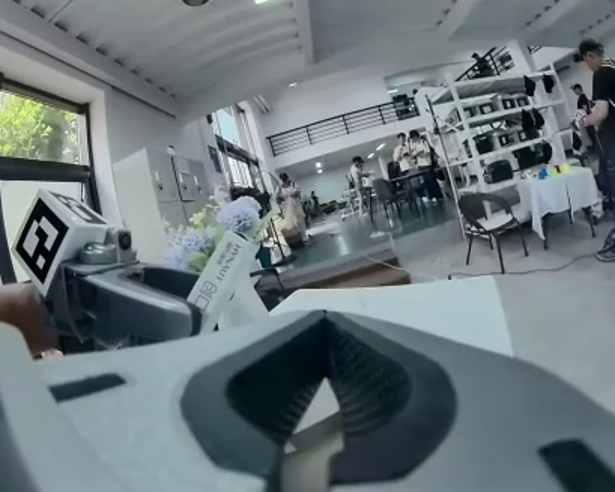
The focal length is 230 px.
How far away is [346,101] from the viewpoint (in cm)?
365.5

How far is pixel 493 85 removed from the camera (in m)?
1.81

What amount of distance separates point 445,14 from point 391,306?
3.51 meters

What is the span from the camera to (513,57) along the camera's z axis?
1.98 meters

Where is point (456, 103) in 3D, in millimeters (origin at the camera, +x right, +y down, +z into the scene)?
(1603, -1499, 1822)

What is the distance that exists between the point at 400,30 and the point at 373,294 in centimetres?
329.9

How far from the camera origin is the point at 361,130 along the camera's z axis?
378.6cm

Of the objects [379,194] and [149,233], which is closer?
[149,233]

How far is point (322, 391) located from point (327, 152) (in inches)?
162.03

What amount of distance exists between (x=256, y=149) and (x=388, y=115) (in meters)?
2.67

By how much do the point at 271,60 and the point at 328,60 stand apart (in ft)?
2.38

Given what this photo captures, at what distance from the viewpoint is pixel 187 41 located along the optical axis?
5.036 feet

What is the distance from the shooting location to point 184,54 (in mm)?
1708

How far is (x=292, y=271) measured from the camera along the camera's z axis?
9.710ft

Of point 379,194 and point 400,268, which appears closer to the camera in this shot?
point 400,268

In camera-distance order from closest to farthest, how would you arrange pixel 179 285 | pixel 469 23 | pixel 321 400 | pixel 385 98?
pixel 179 285 → pixel 321 400 → pixel 469 23 → pixel 385 98

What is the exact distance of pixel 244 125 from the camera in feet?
13.43

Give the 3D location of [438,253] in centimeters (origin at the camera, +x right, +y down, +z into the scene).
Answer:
(159.3, 13.9, 254.8)

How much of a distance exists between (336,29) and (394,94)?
7.460ft

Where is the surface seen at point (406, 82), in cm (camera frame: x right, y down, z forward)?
(194.3, -321.4, 349.2)

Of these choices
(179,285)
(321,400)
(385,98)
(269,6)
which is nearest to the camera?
(179,285)

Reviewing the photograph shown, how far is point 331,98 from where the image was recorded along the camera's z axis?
3672 mm

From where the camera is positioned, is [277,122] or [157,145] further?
[277,122]
